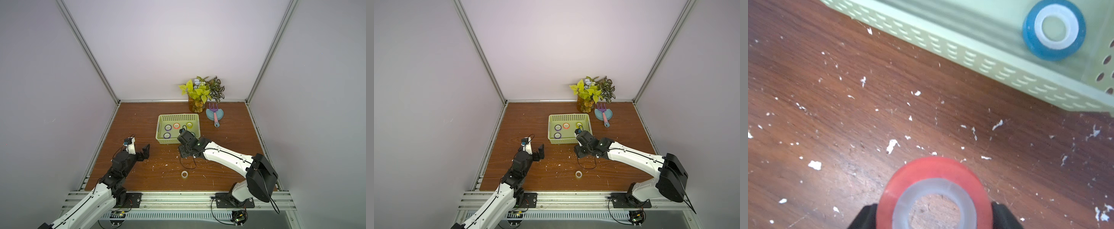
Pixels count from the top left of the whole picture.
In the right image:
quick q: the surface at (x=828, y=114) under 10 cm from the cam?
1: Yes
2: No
2
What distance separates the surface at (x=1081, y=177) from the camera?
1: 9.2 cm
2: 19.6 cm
2
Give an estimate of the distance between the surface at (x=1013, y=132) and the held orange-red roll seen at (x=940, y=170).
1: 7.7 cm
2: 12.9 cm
2
